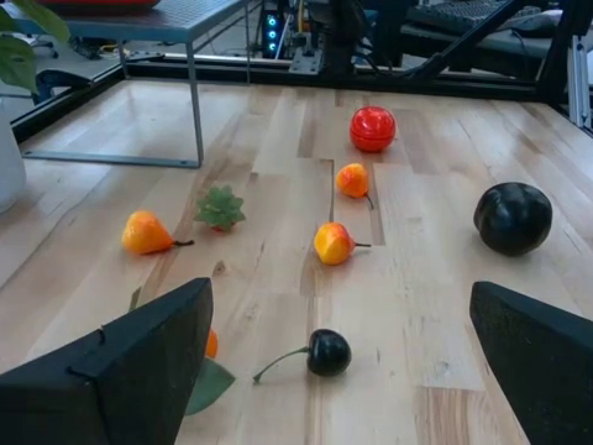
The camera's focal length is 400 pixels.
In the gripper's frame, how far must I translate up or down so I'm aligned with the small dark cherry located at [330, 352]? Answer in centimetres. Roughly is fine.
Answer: 8 centimetres down.
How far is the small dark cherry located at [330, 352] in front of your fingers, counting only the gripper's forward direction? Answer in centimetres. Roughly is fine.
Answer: About 8 centimetres.
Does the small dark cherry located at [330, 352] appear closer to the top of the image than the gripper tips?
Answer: No.
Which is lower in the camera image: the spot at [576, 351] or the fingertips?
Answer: The spot at [576, 351].
